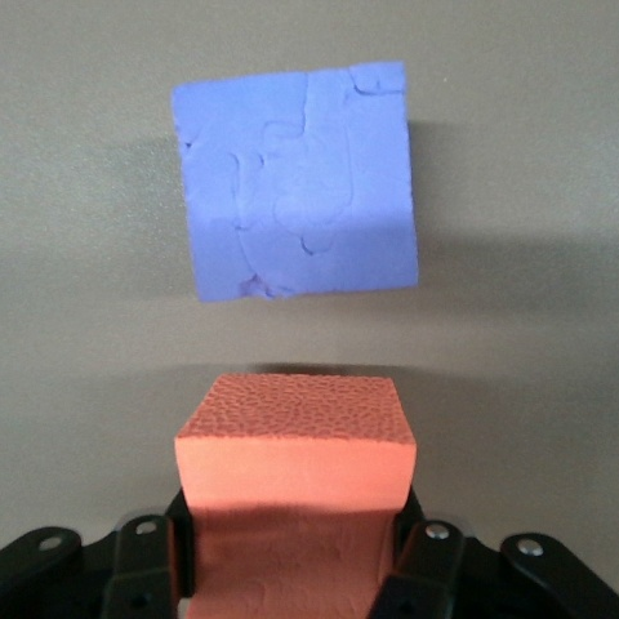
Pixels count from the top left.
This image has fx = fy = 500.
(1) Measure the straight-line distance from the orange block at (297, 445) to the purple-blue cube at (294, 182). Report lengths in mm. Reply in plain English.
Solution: The vector from the orange block to the purple-blue cube has a length of 68 millimeters.
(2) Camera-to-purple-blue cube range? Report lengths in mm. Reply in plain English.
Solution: The depth of the purple-blue cube is 133 millimeters.
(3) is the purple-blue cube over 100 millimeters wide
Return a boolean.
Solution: False
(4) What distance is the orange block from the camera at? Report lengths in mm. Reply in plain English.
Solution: Measured from the camera, the orange block is 119 millimeters away.
